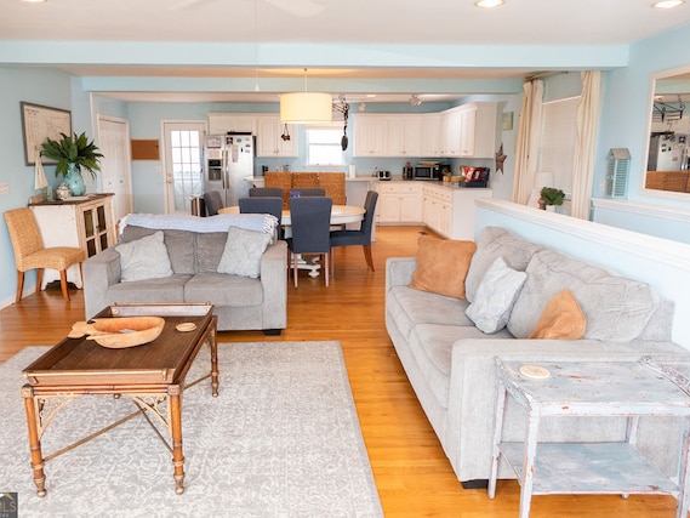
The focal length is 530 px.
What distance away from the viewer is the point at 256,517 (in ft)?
6.72

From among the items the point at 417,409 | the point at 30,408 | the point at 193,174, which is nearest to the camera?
the point at 30,408

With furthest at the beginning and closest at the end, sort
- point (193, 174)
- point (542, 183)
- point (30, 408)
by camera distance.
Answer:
point (193, 174)
point (542, 183)
point (30, 408)

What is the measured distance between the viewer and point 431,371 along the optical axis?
2508 millimetres

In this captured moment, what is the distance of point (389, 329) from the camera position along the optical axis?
3.75 meters

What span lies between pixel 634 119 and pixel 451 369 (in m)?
3.36

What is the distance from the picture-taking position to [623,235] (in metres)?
2.70

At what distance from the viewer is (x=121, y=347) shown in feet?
7.69

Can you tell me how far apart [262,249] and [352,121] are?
6.53 metres

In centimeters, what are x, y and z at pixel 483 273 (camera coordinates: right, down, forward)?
(86, 9, 335)

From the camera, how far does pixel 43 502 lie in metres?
2.11

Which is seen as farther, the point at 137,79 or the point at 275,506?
the point at 137,79

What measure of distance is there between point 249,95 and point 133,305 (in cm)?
601

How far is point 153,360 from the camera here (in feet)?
7.28

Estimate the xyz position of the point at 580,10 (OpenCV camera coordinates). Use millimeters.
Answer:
(1505, -1592, 3455)

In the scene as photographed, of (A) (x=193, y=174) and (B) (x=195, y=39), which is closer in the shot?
(B) (x=195, y=39)

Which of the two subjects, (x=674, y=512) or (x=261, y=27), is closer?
(x=674, y=512)

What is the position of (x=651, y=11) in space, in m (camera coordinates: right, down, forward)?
(1.98, -1.60, 3.50)

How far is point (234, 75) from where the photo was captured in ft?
20.3

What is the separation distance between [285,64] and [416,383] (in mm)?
2960

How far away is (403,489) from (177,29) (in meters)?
3.47

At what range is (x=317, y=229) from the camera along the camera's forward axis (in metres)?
5.44

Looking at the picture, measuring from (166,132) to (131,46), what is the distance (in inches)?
224
